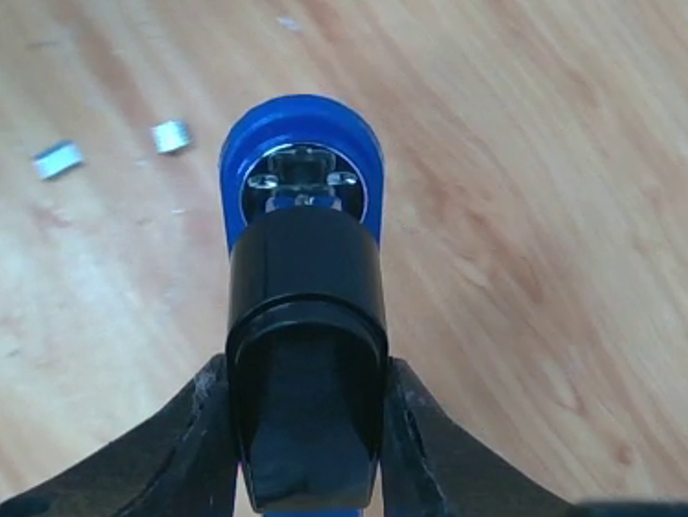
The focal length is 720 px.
- Give the depth of point 430,84 relative to the camera. Measure in metres.
- 0.350 m
- Looking at this photo, what's the depth of point 45,353, in metres?
- 0.338 m
- the depth at point 222,458, in metres?
- 0.111 m
- Need depth of point 510,364 from the camera. Measure in metres.
- 0.337 m
- Estimate how far from the lens point 362,410 is. Measure in metres.
- 0.128 m
- Estimate the camera's range to point 484,314. Measure in metres.
- 0.339 m
- If I'm looking through this camera, how far away is point 301,172, in metres?
- 0.151 m
